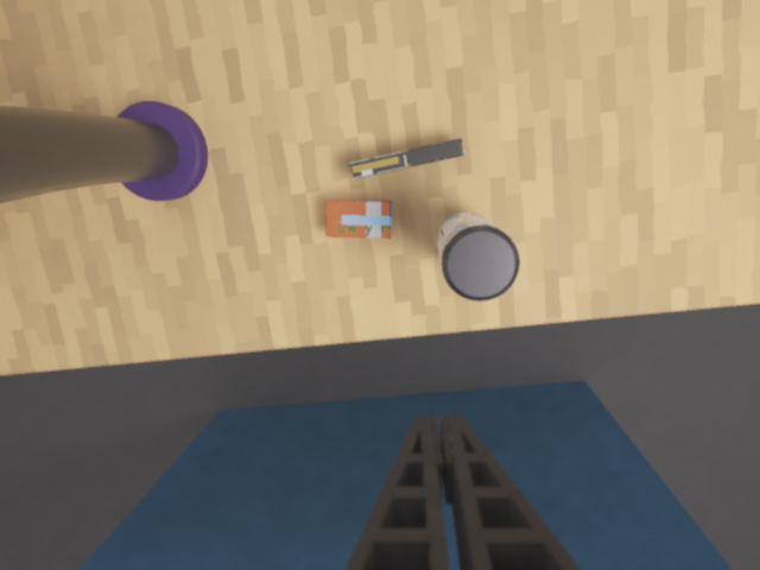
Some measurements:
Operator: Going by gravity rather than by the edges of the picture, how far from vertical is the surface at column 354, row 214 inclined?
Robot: Approx. 90°
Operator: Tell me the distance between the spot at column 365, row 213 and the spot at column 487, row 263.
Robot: Approx. 6 in
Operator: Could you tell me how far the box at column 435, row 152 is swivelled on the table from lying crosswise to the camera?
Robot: Approx. 12°
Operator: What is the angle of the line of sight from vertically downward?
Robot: Approx. 13°
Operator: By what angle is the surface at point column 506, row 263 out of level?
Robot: Approx. 0°
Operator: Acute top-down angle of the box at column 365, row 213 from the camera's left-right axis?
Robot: Approx. 1°
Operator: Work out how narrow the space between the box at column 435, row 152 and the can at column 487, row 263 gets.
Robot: Approx. 2 in
